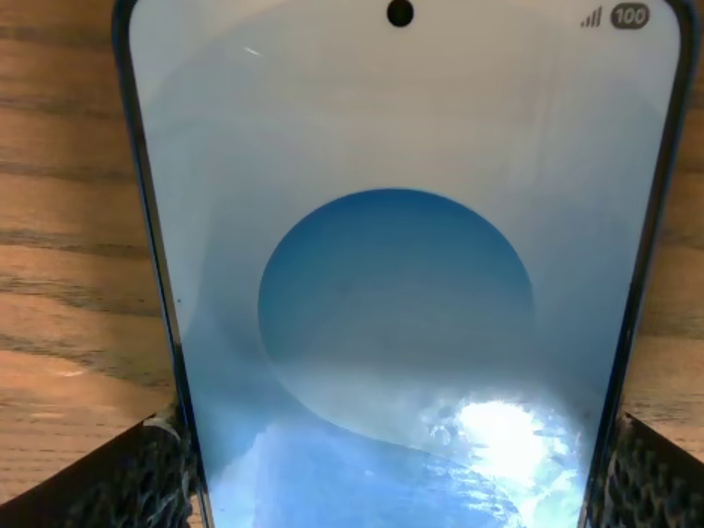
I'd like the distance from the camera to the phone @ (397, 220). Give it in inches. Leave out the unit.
2.8
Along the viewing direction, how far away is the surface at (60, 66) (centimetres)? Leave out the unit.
7.7
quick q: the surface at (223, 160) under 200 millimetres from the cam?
yes
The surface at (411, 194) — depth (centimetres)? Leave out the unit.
6.9
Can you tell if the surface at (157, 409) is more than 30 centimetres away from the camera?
no
